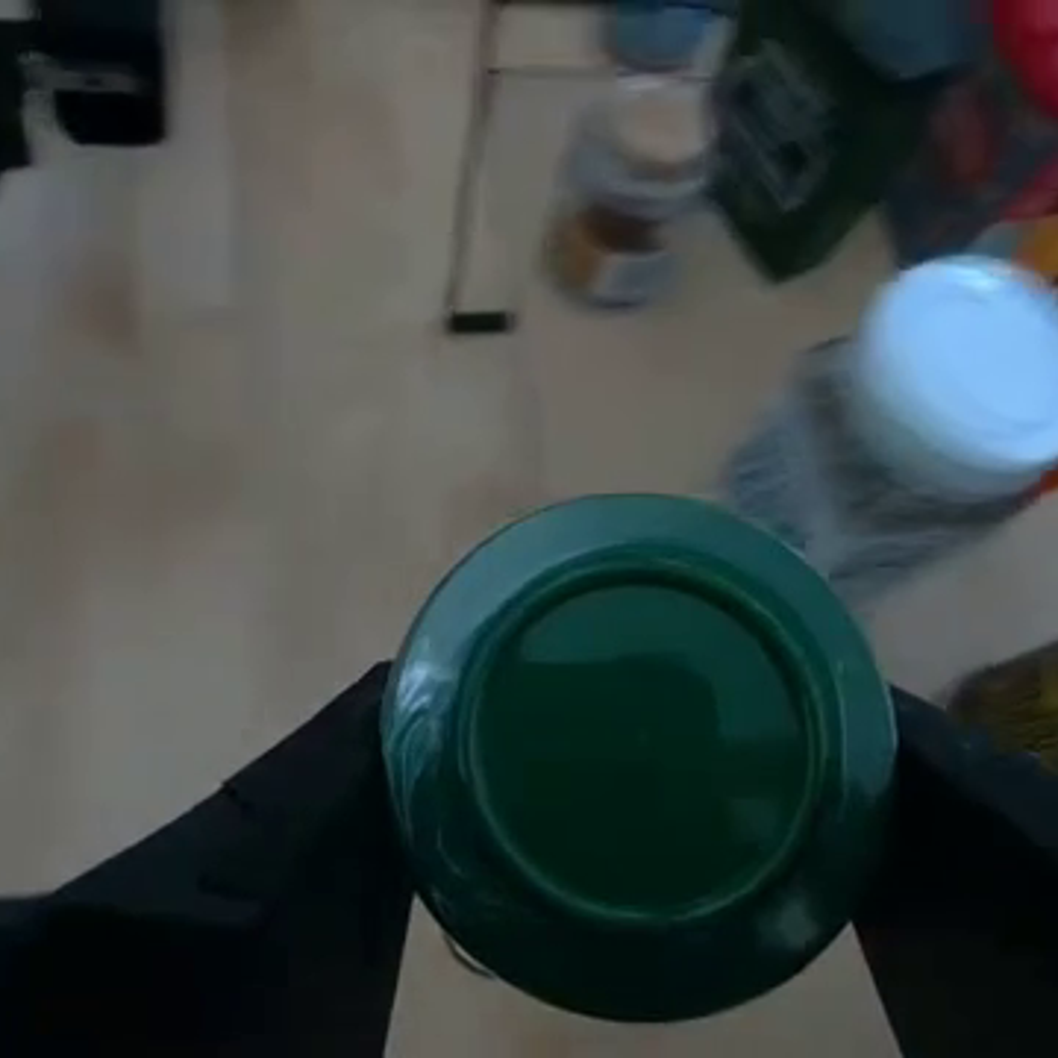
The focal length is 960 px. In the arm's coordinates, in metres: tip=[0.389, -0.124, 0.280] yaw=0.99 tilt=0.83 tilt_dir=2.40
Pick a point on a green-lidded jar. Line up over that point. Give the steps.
Green-lidded jar: at (645, 747)
Spot straight below the gripper: (625, 693)
Gap right in the image: about -0.006 m (as if seen from straight overhead; perspective puts the point's pixel right of the landing spot)
Gap up in the image: about -0.012 m
Image right, in the arm's axes = (cos(yaw), sin(yaw)) = (cos(0.99), sin(0.99)) = (0.549, 0.836)
Image up, in the arm's axes = (-sin(yaw), cos(yaw)) = (-0.836, 0.549)
Move = gap right * image right + gap up * image up = -0.006 * (0.549, 0.836) + (-0.012) * (-0.836, 0.549) = (0.007, -0.012) m
Target = tip + move = (0.389, -0.124) + (0.007, -0.012) = (0.396, -0.136) m
Length of the move = sqrt(0.007^2 + (-0.012)^2) = 0.014 m
Already lined up (within 0.02 m)? 0.014 < 0.02, so yes
